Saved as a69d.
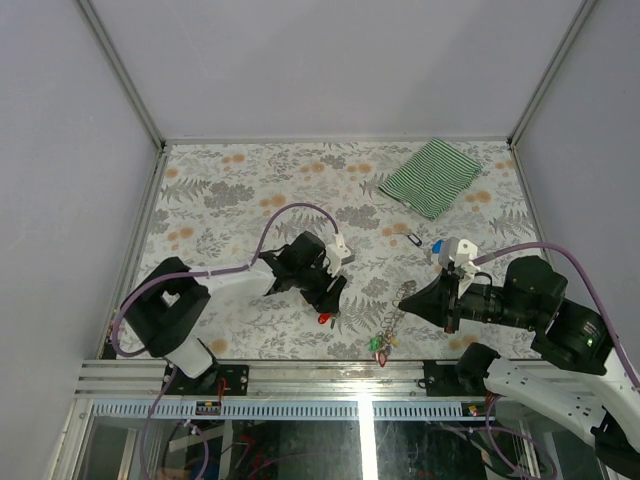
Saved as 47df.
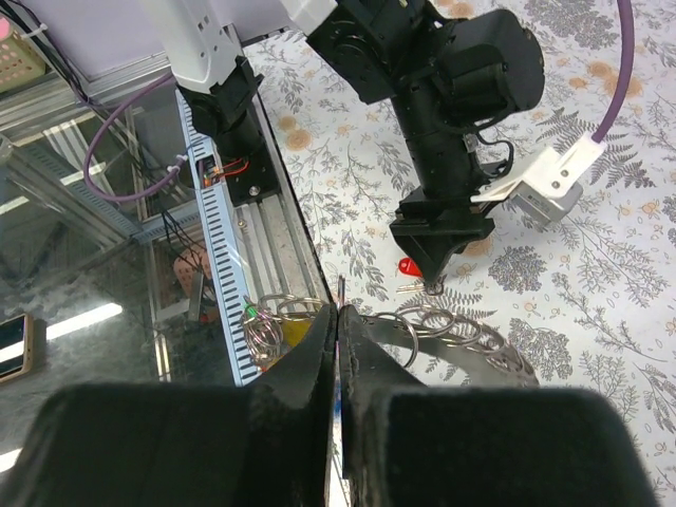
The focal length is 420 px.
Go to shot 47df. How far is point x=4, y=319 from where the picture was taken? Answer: 21.5 inches
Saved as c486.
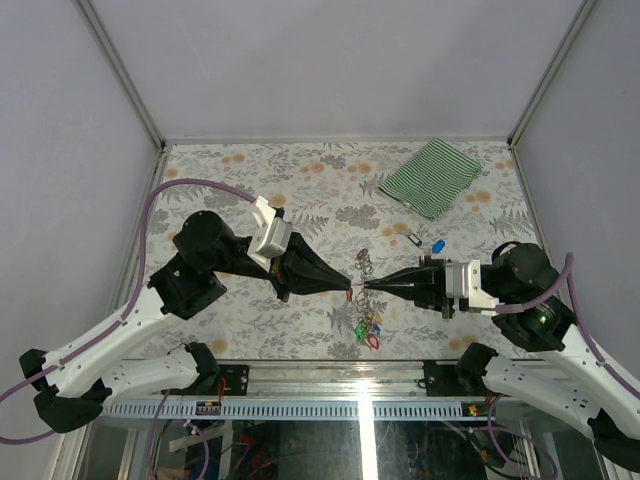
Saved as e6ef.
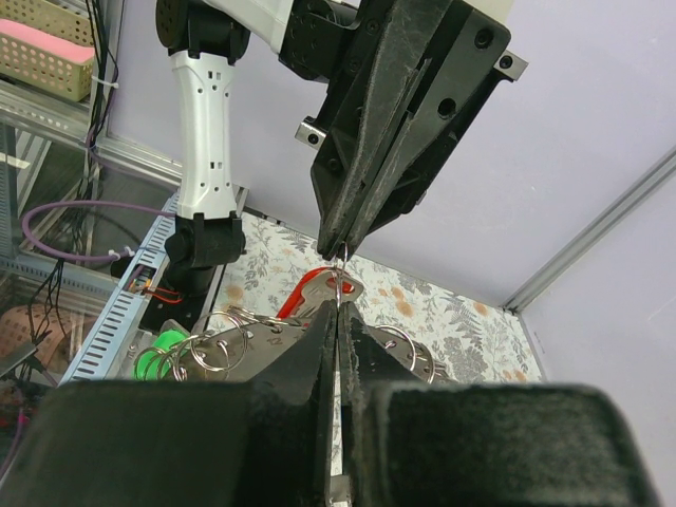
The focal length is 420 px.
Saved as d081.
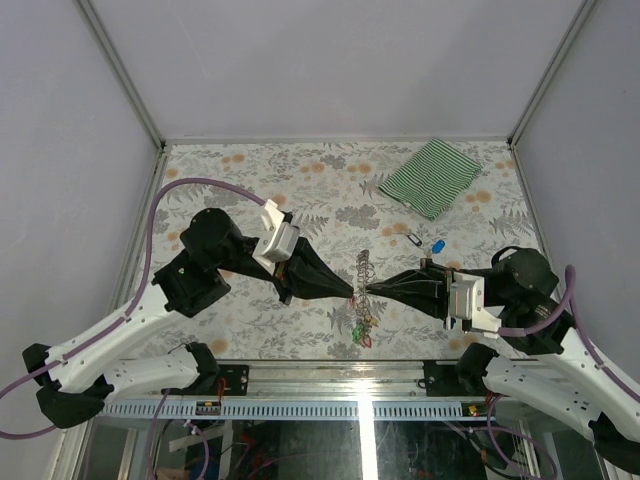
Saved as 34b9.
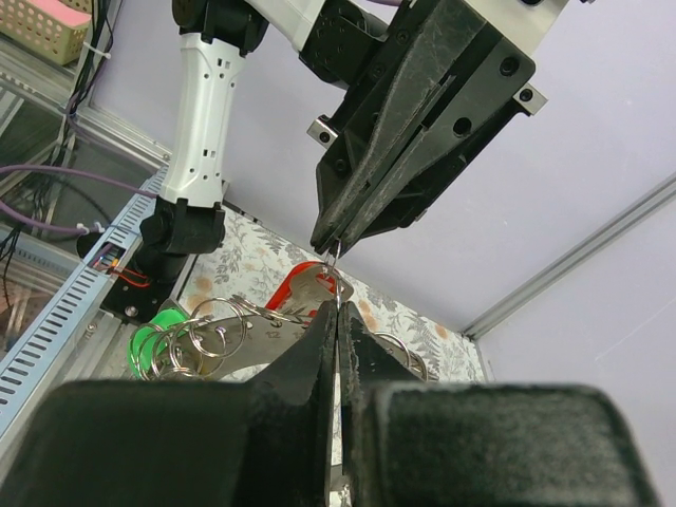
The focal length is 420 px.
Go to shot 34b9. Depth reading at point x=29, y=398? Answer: 16.0 inches
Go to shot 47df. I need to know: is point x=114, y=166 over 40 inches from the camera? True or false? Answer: false
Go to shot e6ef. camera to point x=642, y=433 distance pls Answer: 27.4 inches
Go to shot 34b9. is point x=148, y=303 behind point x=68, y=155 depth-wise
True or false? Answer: false
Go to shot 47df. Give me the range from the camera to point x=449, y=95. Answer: 11.9 inches
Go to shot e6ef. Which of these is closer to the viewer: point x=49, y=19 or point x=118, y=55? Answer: point x=118, y=55
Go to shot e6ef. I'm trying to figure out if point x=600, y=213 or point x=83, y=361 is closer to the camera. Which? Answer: point x=83, y=361
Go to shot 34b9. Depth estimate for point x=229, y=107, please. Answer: 19.5 inches
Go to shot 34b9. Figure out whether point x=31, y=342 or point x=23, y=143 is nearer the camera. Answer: point x=31, y=342
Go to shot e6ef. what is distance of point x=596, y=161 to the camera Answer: 31.9 inches
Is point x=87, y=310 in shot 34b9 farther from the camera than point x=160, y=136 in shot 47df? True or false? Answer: false
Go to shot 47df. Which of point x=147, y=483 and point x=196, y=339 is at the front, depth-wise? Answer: point x=147, y=483
